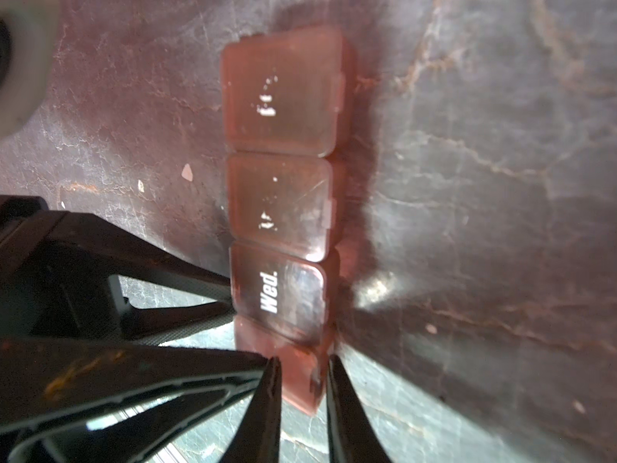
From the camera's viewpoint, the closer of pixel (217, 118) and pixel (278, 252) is pixel (278, 252).
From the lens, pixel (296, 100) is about 6.8 centimeters away.
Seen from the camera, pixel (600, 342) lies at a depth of 6.8 centimeters.
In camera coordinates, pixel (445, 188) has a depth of 7.6 centimeters.
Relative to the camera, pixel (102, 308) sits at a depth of 10.4 centimeters.
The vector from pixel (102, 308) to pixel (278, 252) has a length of 8.1 centimeters.
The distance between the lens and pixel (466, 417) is 9.0 centimeters.
